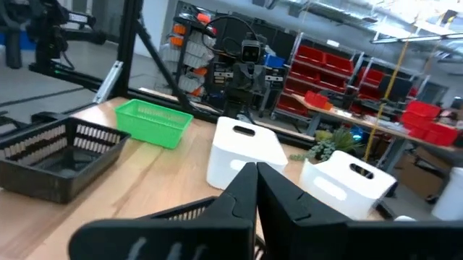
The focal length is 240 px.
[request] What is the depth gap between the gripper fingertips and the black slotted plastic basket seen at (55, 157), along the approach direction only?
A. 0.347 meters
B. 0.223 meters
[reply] B
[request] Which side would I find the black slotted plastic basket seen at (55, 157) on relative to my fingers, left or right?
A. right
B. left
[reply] B
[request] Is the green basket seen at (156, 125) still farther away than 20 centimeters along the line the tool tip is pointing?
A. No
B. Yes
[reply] B
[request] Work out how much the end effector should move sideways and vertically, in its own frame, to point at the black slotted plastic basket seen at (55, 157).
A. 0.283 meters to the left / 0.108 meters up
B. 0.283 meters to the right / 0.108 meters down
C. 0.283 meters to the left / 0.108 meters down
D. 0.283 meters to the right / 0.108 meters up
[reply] C
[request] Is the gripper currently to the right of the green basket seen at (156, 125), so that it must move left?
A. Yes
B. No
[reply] A
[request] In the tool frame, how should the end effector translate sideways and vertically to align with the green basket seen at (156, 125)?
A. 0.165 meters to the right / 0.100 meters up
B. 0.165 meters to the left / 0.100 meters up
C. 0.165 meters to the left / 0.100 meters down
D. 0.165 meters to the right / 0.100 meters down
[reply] C
